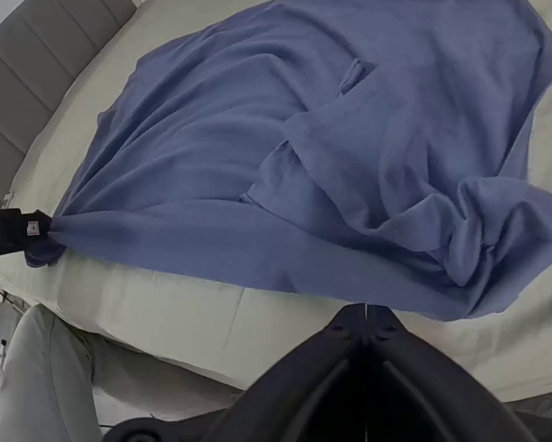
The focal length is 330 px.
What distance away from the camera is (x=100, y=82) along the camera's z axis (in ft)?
2.304

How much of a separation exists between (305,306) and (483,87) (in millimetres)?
199

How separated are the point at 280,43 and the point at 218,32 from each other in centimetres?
16.6

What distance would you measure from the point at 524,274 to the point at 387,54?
0.705 ft

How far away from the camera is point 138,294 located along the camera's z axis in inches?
11.22

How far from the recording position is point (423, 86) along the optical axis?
0.218 metres

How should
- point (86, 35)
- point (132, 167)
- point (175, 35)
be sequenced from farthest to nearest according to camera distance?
point (86, 35)
point (175, 35)
point (132, 167)

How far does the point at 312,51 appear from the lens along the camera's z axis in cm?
29.4

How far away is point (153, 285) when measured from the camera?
279 millimetres

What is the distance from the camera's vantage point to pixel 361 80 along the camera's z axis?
0.774 feet

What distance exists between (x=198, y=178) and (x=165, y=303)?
110 millimetres

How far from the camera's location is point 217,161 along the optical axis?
0.930ft

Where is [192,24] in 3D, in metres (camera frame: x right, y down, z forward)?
(-0.186, -0.373, 0.562)

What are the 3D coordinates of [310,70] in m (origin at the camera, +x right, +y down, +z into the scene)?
(0.028, -0.140, 0.284)

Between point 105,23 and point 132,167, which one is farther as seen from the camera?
point 105,23

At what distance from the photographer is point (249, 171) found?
258mm

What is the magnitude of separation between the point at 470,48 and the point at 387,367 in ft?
0.835

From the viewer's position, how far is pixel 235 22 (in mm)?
436

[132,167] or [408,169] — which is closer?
[408,169]

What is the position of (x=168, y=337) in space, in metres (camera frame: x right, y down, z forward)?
(-0.089, 0.093, 0.249)

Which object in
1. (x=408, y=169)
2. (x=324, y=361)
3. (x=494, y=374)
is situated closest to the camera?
(x=324, y=361)

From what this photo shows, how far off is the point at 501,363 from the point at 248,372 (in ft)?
0.495

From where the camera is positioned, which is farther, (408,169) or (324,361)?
(408,169)
